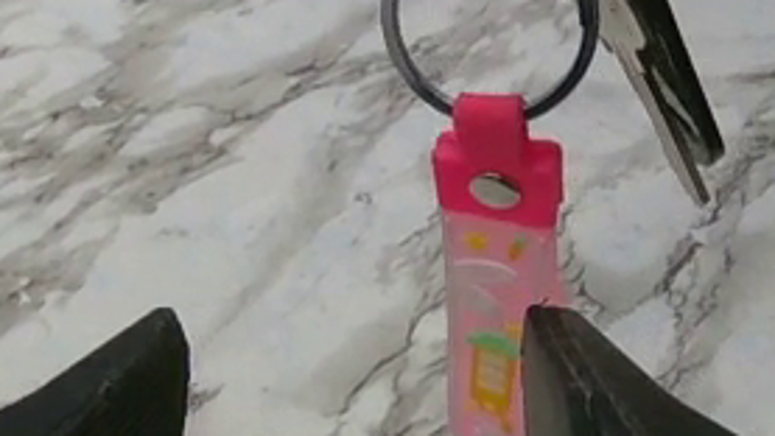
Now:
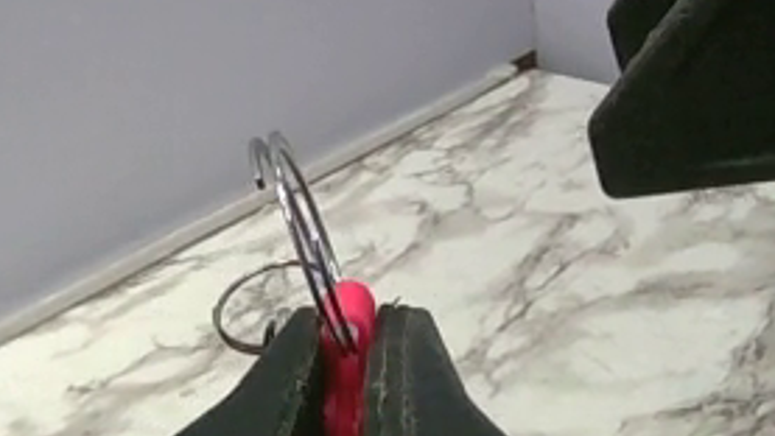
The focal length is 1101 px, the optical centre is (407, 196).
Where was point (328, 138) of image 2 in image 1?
out of view
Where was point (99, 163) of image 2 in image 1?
out of view
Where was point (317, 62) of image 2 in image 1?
out of view
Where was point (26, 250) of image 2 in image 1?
out of view
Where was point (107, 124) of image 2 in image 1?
out of view
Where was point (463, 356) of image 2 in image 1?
out of view
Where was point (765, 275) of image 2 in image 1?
out of view
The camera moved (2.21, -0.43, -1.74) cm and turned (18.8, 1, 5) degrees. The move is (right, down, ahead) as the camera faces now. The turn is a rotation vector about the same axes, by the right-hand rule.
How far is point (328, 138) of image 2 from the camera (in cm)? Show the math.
Same point in image 1: out of view, so can't triangulate
Depth by eye ≈ 82.4 cm
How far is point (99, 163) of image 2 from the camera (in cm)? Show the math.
Same point in image 1: out of view, so can't triangulate
Depth by eye ≈ 70.3 cm
